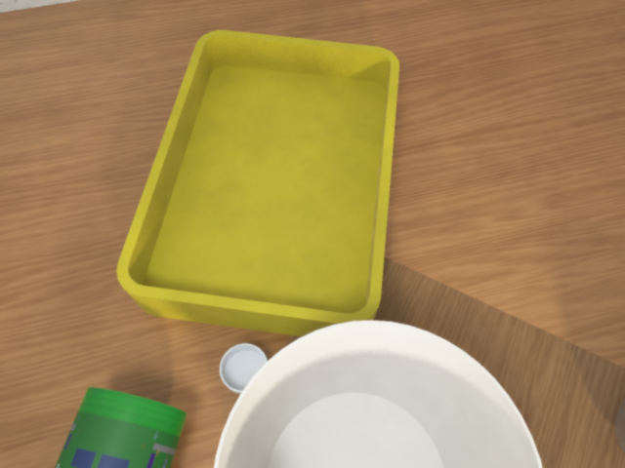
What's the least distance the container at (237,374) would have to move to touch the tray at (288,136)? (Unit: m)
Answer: Around 0.015 metres
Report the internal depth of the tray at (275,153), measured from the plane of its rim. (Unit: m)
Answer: Around 0.036 metres
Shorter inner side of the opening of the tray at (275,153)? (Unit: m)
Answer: Around 0.174 metres
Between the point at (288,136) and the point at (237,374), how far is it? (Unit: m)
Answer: Around 0.218 metres
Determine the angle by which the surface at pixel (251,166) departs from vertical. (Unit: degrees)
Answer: Around 90 deg
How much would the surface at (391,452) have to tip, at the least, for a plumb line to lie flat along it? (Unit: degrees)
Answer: Around 90 deg
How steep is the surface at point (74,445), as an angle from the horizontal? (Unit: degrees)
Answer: Around 33 deg
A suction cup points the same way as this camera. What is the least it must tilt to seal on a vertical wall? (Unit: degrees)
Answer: Around 62 deg
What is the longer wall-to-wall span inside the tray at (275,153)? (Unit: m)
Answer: Around 0.255 metres
